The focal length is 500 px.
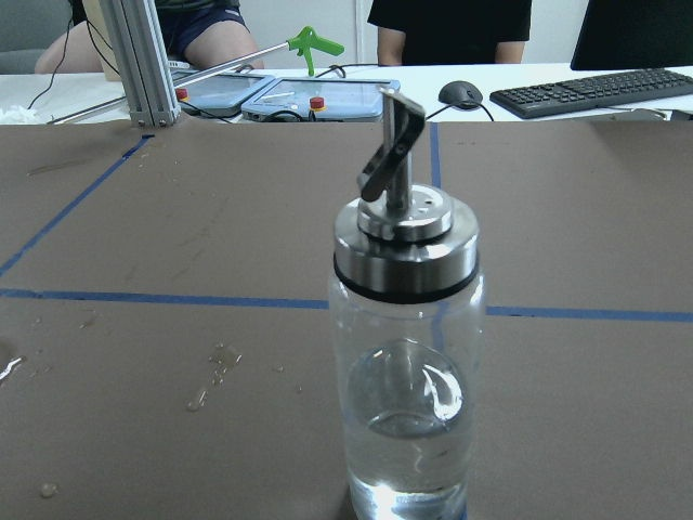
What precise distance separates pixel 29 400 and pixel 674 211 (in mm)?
568

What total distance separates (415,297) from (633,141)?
0.60 m

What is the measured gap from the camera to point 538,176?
1.845ft

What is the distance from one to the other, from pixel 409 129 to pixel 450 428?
11.8 centimetres

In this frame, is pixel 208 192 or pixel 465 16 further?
pixel 465 16

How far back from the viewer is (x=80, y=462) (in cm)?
28.9

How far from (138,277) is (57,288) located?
0.07 metres

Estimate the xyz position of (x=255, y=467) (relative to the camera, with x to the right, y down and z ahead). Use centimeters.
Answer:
(-5.2, 11.8, 28.2)

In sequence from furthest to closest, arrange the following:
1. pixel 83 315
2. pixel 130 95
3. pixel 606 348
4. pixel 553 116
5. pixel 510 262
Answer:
pixel 553 116
pixel 130 95
pixel 510 262
pixel 83 315
pixel 606 348

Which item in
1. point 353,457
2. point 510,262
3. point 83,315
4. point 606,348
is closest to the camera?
point 353,457

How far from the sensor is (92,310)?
40.2 centimetres

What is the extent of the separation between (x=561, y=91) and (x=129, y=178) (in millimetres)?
879

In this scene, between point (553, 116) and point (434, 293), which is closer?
point (434, 293)

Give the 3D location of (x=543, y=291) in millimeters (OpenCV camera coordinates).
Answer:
(155, 27, 397)

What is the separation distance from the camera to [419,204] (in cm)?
16.8

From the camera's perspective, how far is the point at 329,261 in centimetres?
44.4

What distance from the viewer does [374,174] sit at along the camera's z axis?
15.9 centimetres

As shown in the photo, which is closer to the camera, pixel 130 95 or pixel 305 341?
pixel 305 341

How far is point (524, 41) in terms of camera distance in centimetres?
152.6

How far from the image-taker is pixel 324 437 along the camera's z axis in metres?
0.30

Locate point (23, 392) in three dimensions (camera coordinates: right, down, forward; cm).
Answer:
(-21.7, 9.0, 33.4)

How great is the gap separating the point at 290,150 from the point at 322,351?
369mm

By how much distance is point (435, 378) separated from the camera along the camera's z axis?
178 mm
